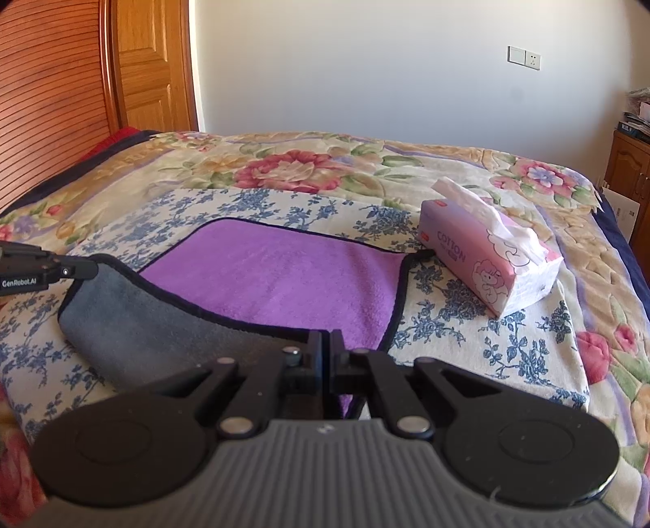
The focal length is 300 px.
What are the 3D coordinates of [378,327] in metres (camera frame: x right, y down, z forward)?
(0.041, 0.049, 0.235)

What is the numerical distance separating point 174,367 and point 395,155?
678mm

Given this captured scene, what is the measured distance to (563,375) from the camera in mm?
184

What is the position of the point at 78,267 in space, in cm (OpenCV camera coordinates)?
(-19.6, 0.1, 17.8)

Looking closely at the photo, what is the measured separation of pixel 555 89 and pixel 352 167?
4.092 ft

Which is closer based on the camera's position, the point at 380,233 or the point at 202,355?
the point at 202,355

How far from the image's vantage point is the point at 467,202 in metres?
0.27

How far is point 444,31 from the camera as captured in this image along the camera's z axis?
1.01 m

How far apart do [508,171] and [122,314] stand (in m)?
0.79

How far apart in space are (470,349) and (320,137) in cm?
73.3

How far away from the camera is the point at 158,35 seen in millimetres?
1160

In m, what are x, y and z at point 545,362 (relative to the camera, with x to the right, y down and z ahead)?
(0.190, 0.084, 0.200)

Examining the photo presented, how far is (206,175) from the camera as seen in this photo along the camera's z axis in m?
0.65

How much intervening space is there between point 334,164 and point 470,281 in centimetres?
47.3

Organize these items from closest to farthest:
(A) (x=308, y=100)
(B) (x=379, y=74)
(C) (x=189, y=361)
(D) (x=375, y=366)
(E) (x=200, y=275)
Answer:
1. (D) (x=375, y=366)
2. (C) (x=189, y=361)
3. (E) (x=200, y=275)
4. (B) (x=379, y=74)
5. (A) (x=308, y=100)

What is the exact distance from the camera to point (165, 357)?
0.558 ft

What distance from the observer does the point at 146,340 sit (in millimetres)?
177

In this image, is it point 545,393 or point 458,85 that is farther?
point 458,85

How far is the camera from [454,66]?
1099 millimetres

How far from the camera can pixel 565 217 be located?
0.46m

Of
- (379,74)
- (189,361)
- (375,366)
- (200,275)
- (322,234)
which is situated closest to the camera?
(375,366)

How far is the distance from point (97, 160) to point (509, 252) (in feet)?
3.29

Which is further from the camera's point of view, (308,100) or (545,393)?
(308,100)
